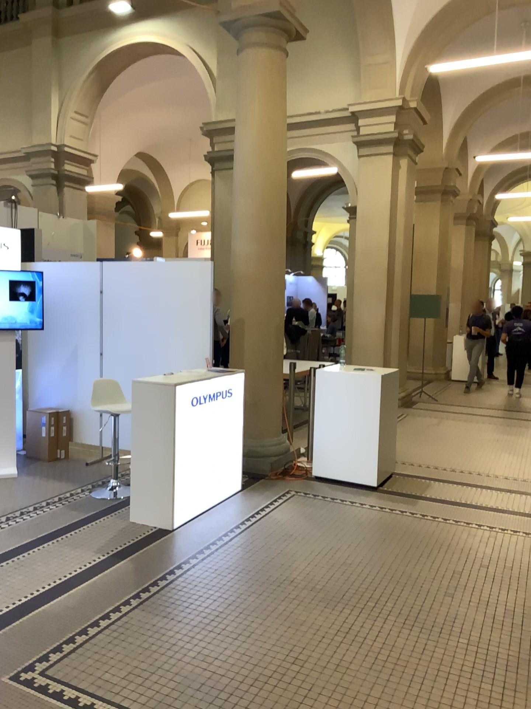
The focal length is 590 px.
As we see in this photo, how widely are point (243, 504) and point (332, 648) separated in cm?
193

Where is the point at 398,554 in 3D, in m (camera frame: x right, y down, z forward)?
(0.83, 1.27, 3.72)

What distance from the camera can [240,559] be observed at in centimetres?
358

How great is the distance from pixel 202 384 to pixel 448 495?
2.16m

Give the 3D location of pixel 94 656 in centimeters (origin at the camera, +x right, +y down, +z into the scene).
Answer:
(-75, 132, 257)

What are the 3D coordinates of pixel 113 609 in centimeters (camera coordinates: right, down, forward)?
(-77, 129, 296)

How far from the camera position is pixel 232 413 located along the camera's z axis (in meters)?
4.79

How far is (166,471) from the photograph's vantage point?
407 centimetres

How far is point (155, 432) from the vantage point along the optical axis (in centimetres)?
410

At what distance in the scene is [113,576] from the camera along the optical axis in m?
3.33

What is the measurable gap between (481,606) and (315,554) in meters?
1.02

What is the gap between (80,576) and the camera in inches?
131

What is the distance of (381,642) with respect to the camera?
2750 millimetres

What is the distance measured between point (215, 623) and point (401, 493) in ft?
7.84

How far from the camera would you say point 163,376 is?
13.8ft

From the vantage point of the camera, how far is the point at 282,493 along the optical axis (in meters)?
4.82
